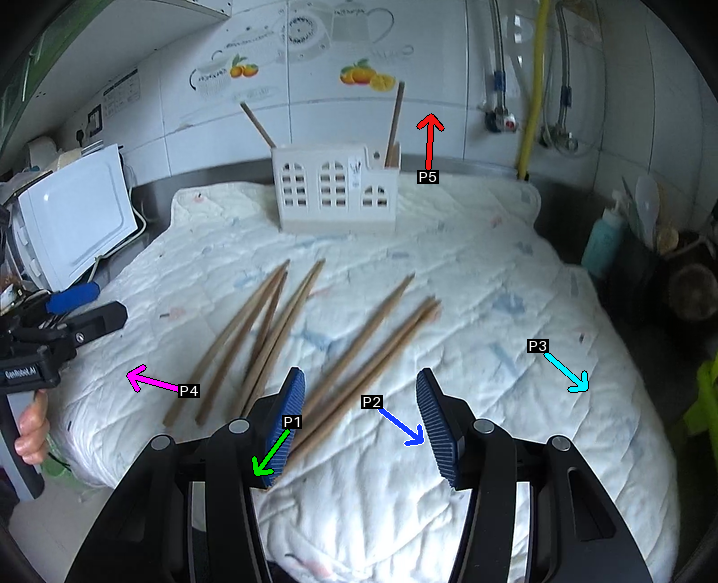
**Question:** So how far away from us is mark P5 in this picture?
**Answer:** 403 mm or so.

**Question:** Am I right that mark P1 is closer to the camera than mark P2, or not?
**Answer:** Yes

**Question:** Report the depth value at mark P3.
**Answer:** I'd say 183 mm.

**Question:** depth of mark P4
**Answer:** I'd estimate 201 mm.

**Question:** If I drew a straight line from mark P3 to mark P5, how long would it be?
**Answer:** The distance is about 480 mm.

